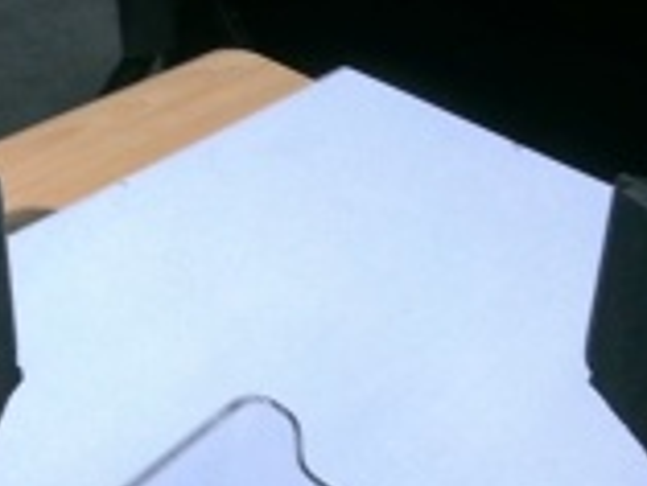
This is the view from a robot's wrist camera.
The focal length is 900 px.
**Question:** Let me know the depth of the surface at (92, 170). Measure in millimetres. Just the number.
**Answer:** 499

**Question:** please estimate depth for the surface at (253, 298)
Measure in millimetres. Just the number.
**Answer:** 405

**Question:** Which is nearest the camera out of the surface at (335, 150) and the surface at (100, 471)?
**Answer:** surface at (100, 471)

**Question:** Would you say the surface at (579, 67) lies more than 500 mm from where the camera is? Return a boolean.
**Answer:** True

